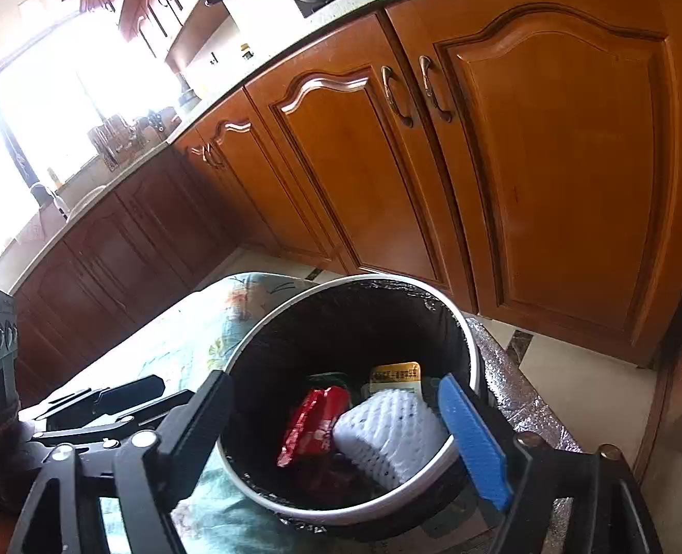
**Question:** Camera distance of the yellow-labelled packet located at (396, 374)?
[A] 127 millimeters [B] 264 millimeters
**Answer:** [B]

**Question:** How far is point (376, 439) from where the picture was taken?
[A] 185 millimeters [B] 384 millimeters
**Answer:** [A]

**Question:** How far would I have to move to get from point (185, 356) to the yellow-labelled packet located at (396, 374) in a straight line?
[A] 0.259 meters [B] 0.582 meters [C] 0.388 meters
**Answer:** [A]

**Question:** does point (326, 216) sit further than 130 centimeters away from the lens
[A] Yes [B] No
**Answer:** [B]

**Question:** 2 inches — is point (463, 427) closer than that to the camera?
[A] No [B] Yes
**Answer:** [A]

